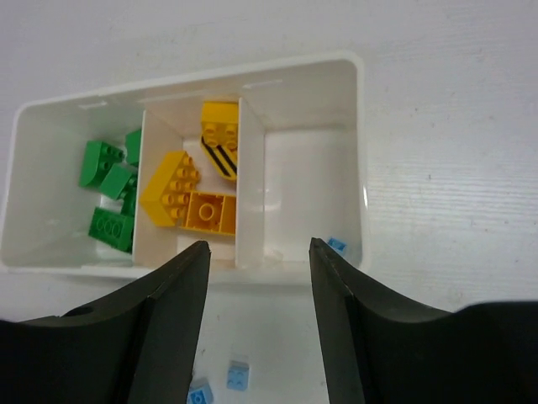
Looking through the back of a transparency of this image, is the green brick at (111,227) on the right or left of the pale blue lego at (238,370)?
Right
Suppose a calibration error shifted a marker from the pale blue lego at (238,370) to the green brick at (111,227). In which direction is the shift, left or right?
Left
